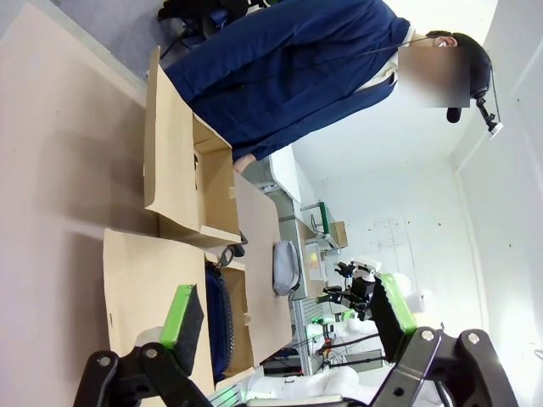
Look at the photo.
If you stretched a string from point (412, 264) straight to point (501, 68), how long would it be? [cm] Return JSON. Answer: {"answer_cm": 242.3}
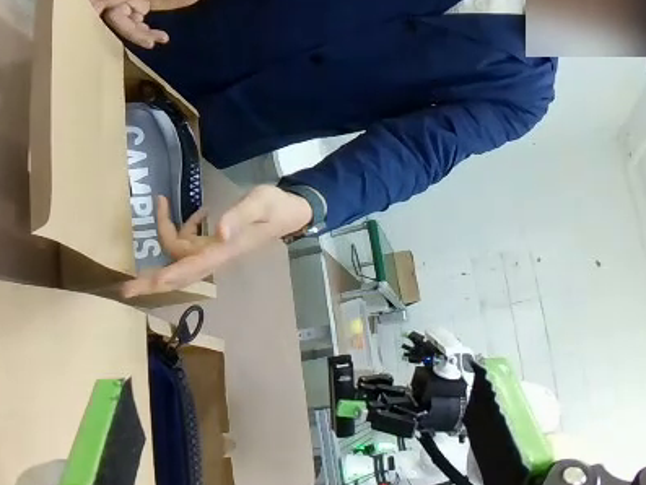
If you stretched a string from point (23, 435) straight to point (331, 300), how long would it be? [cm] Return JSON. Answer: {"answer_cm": 189.3}
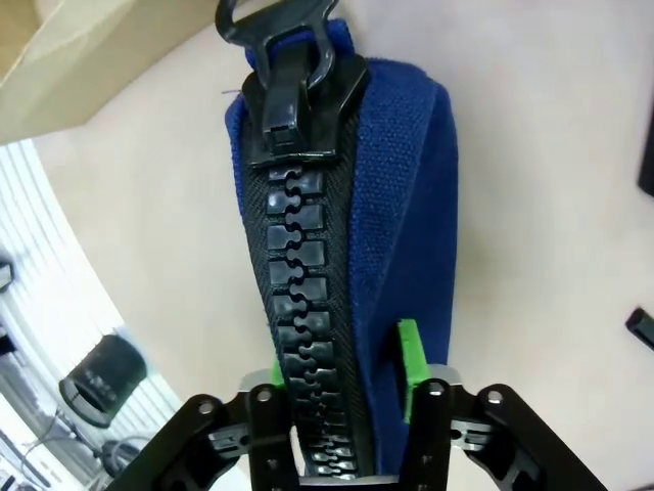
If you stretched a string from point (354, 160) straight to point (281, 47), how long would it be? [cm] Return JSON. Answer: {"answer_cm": 3.8}
